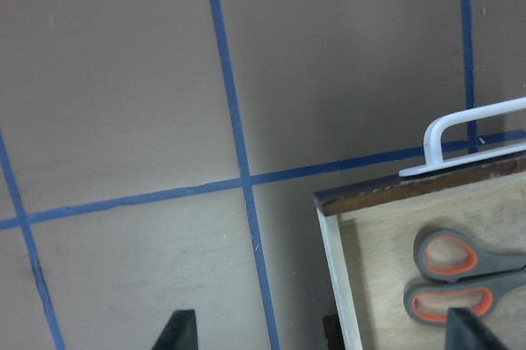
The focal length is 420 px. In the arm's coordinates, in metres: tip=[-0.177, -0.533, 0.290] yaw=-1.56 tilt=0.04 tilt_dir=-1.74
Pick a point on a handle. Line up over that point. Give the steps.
Handle: pixel (435, 162)
Going straight down, the gripper lands at: (296, 191)
Gap right in the image ≈ 0.090 m
Gap up in the image ≈ 0.043 m
Image right, in the arm's axes = (cos(yaw), sin(yaw)) = (cos(-1.56), sin(-1.56)) = (0.011, -1.000)
Image up, in the arm's axes = (-sin(yaw), cos(yaw)) = (1.000, 0.011)
Move = gap right × image right + gap up × image up = 0.090 × (0.011, -1.000) + 0.043 × (1.000, 0.011) = (0.044, -0.090) m
New position = tip + move = (-0.177, -0.533) + (0.044, -0.090) = (-0.133, -0.623) m
Distance to move = √(0.044² + (-0.090)²) = 0.100 m
Already lined up (within 0.02 m)? 0.100 ≥ 0.02, so no
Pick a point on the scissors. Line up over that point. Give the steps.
Scissors: pixel (476, 275)
Going straight down, the gripper lands at: (296, 191)
Gap right in the image ≈ 0.138 m
Gap up in the image ≈ -0.050 m
Image right, in the arm's axes = (cos(yaw), sin(yaw)) = (cos(-1.56), sin(-1.56)) = (0.011, -1.000)
Image up, in the arm's axes = (-sin(yaw), cos(yaw)) = (1.000, 0.011)
Move = gap right × image right + gap up × image up = 0.138 × (0.011, -1.000) + (-0.050) × (1.000, 0.011) = (-0.048, -0.139) m
New position = tip + move = (-0.177, -0.533) + (-0.048, -0.139) = (-0.225, -0.672) m
Distance to move = √((-0.048)² + (-0.139)²) = 0.147 m
Already lined up (within 0.02 m)? 0.147 ≥ 0.02, so no
